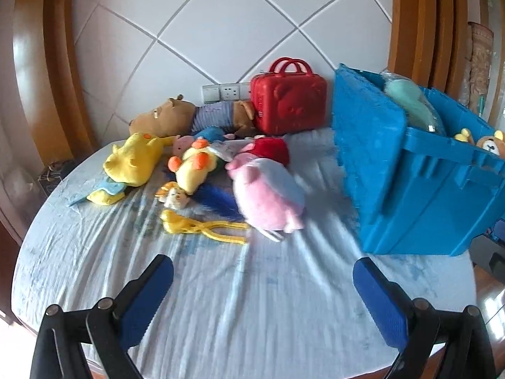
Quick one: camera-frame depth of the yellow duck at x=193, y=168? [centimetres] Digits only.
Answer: 51.7
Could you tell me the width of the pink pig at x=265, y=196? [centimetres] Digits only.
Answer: 13.0
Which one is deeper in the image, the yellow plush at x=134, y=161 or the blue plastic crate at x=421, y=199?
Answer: yellow plush
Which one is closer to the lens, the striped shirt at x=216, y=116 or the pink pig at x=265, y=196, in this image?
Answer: pink pig
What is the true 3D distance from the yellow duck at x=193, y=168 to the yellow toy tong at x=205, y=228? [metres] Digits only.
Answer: 0.156
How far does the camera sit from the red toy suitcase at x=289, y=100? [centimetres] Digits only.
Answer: 71.9
